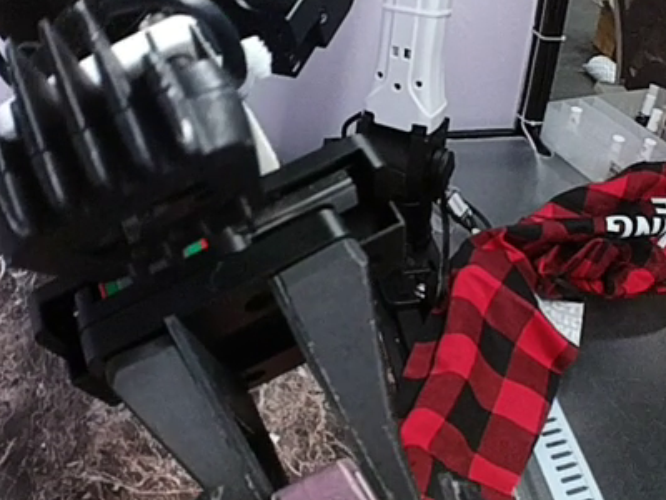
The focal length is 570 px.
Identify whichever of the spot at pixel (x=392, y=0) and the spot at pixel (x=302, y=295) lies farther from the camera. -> The spot at pixel (x=392, y=0)
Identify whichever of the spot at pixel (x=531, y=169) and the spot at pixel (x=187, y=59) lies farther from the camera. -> The spot at pixel (x=531, y=169)
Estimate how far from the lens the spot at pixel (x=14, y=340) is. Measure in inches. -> 18.3 inches
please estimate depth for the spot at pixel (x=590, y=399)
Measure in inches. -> 17.1 inches
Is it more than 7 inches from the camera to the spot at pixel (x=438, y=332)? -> Yep
